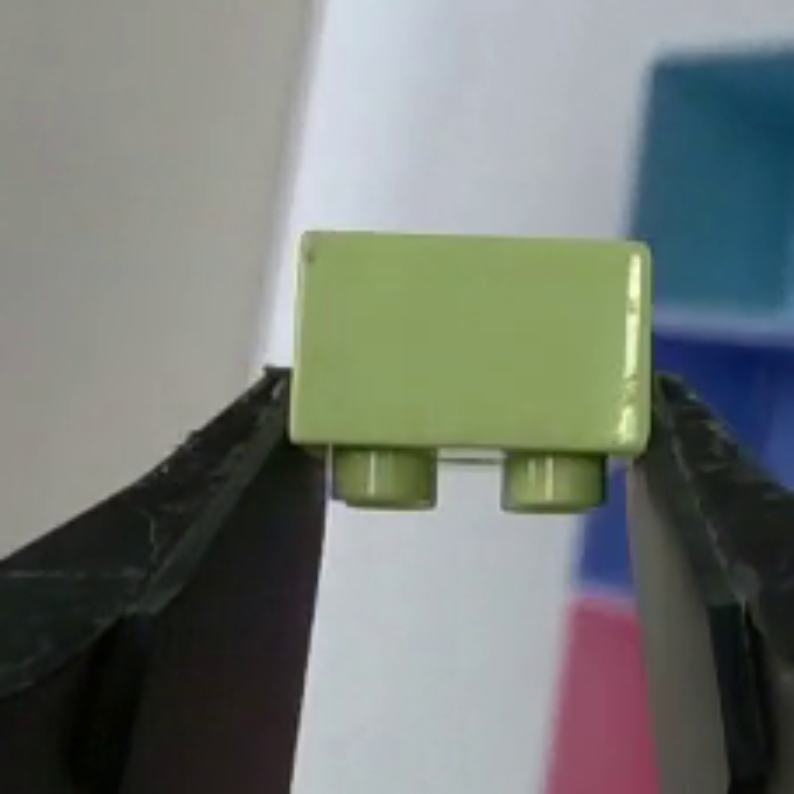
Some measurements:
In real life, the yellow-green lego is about 1.2 in long.
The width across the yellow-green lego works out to 0.8 in.
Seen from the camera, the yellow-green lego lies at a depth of 4.7 in.
